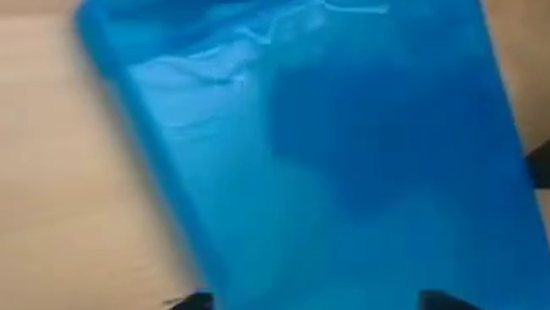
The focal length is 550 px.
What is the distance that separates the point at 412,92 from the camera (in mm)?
200

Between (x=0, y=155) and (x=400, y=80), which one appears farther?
(x=400, y=80)

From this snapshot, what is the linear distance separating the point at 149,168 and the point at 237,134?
28 mm

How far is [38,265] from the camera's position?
125 millimetres

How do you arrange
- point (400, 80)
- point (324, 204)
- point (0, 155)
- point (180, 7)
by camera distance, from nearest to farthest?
point (0, 155)
point (180, 7)
point (324, 204)
point (400, 80)

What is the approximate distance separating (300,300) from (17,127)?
0.307 ft

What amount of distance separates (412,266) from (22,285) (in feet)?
0.421

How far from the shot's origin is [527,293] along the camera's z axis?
0.753ft

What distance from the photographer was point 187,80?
0.150m

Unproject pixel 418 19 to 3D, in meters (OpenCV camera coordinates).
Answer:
(0.051, -0.048, 0.204)

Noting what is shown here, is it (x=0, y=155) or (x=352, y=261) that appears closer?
(x=0, y=155)

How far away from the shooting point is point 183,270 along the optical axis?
147 mm

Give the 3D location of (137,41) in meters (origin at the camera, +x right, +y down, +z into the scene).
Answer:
(-0.035, -0.029, 0.143)

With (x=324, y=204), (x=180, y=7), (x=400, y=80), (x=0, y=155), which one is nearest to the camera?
(x=0, y=155)

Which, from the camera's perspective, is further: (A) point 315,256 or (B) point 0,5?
(A) point 315,256

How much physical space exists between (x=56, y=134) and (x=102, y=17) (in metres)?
0.031

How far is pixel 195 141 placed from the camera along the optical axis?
15.0cm

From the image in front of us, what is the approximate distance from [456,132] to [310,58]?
71 mm

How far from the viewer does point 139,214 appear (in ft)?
0.464

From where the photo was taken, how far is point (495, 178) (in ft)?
0.730

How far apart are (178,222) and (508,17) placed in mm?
176

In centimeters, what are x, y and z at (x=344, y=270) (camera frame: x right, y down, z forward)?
(2.2, 3.7, 17.5)

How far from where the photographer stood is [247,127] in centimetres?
16.0
